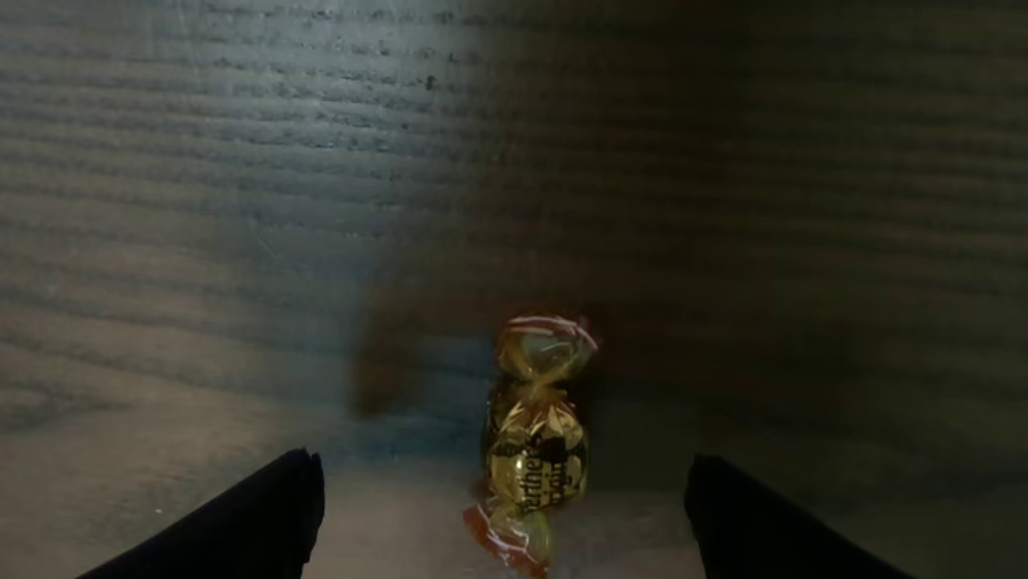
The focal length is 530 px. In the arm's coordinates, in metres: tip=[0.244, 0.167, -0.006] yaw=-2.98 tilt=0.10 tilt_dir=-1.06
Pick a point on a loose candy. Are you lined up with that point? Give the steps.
Loose candy: at (534, 443)
Going straight down, the gripper lands at: (512, 456)
Offset right in the image ≈ 0.004 m
Offset up in the image ≈ 0.003 m
Image right, in the arm's axes = (cos(yaw), sin(yaw)) = (cos(-2.98), sin(-2.98)) = (-0.987, -0.161)
Image up, in the arm's axes = (-sin(yaw), cos(yaw)) = (0.161, -0.987)
Move = offset right * image right + offset up * image up = 0.004 * (-0.987, -0.161) + 0.003 * (0.161, -0.987) = (-0.003, -0.004) m
New position = tip + move = (0.244, 0.167) + (-0.003, -0.004) = (0.241, 0.163) m
Distance to move = sqrt((-0.003)^2 + (-0.004)^2) = 0.005 m
Lined up (within 0.02 m)? 0.005 < 0.02, so yes
